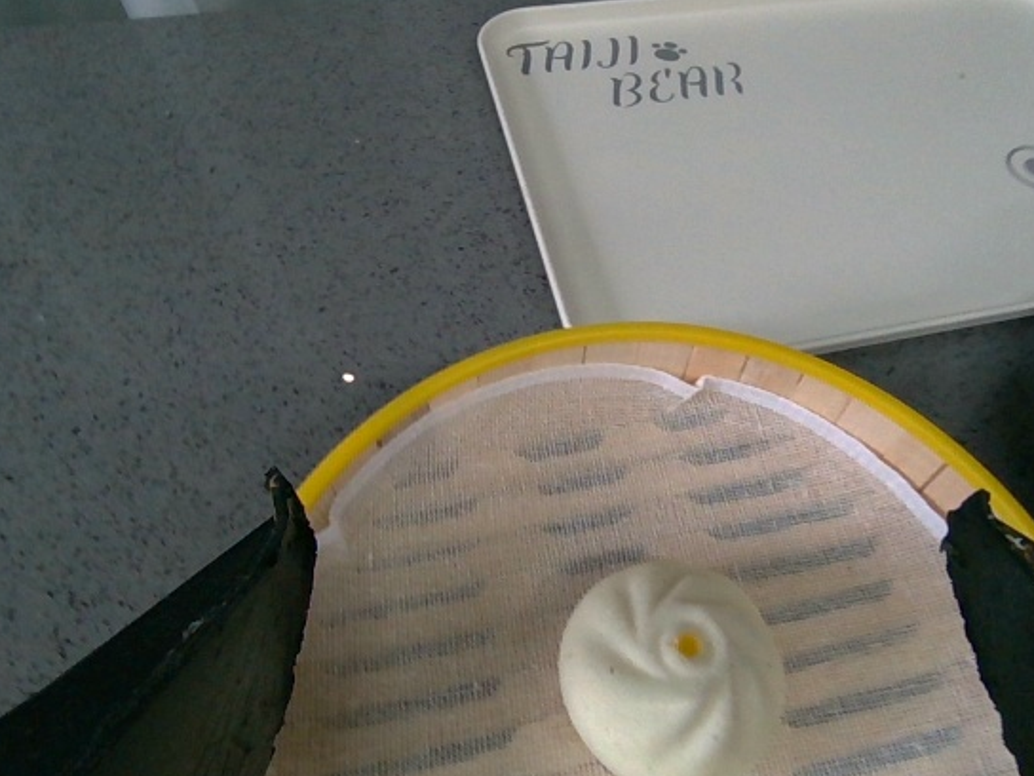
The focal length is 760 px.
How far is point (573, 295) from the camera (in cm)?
32.0
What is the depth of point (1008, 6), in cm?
50.6
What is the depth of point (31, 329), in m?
0.306
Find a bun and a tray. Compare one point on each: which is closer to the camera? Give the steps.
Bun: at (671, 676), depth ≈ 17.4 cm
Tray: at (804, 155), depth ≈ 39.4 cm
Compare the depths: 17.4 < 39.4
Closer to the camera: bun
